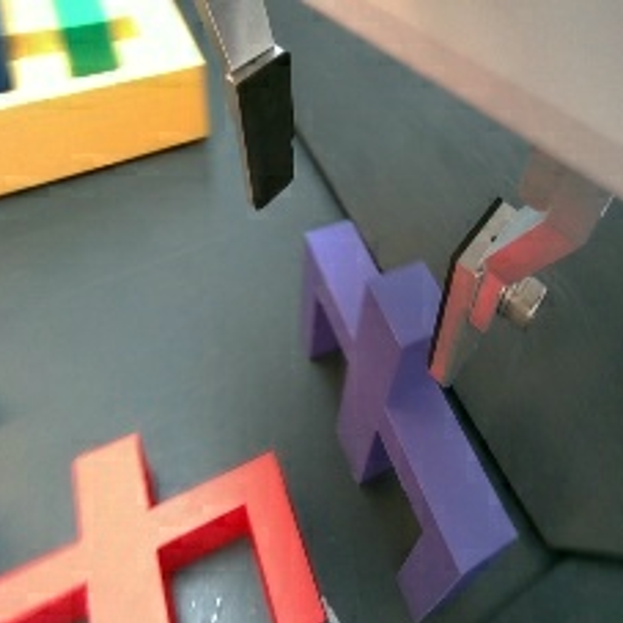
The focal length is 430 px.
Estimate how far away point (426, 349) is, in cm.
18.5
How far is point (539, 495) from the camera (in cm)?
24.4
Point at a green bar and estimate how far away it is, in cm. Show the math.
Position in the image: (83, 26)
Edges: (63, 40), (108, 29)
Size in the image = sqrt((108 - 63)**2 + (40 - 29)**2) = 46 px
Physical size ~ 3.1 cm
Depth = focal length * physical size / size in the image = 430 * 3.1 / 46 = 29.0 cm
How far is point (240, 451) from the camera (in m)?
0.255
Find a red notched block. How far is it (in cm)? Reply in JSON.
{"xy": [113, 577], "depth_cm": 18.8}
